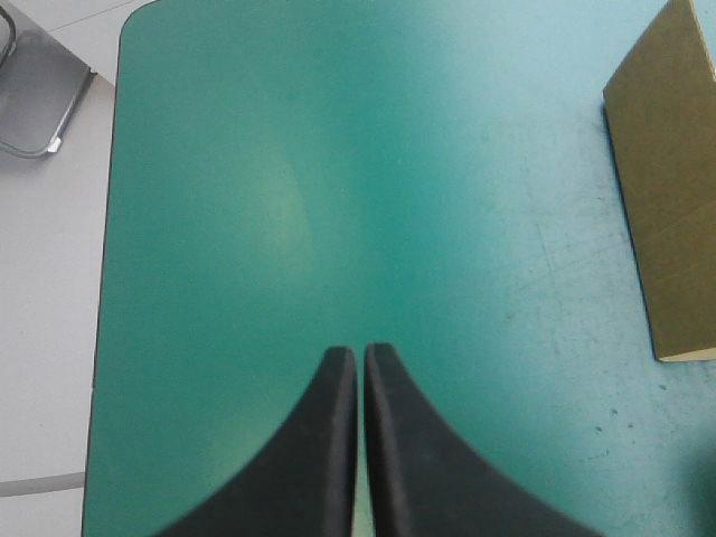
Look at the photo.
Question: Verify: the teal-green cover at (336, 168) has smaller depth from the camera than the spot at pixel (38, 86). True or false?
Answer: true

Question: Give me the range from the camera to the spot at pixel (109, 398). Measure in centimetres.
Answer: ~37 centimetres

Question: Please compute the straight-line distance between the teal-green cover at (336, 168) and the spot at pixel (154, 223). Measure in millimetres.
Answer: ~140 millimetres

